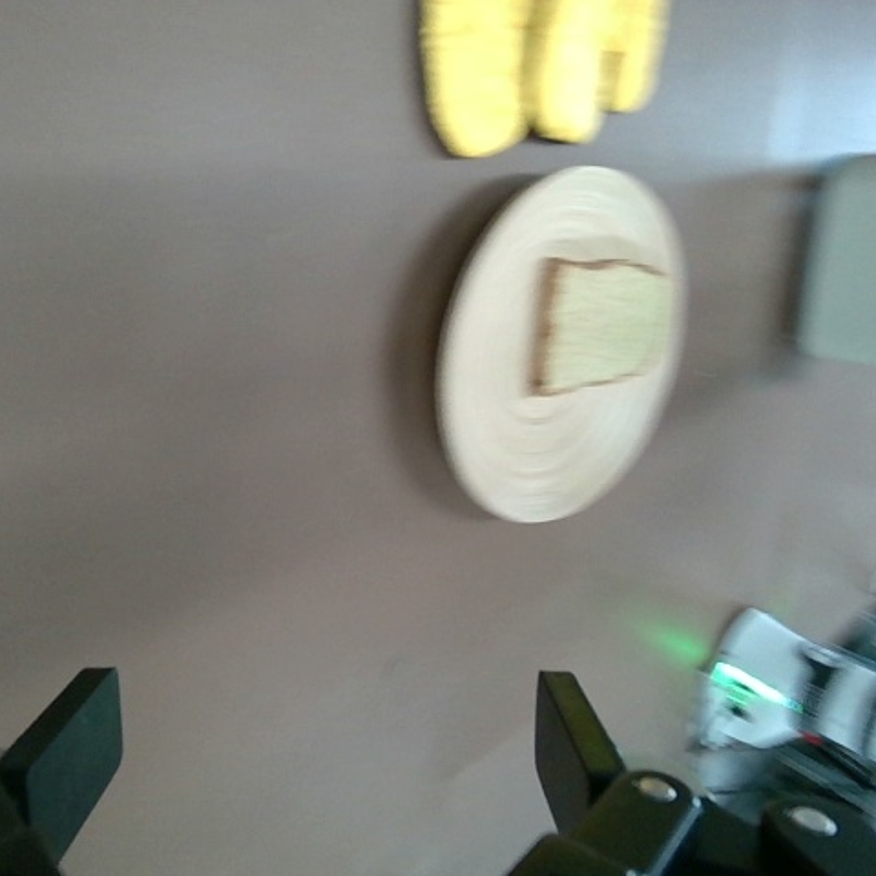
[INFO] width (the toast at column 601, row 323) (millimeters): 108
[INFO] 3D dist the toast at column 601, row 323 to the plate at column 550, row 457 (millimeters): 126
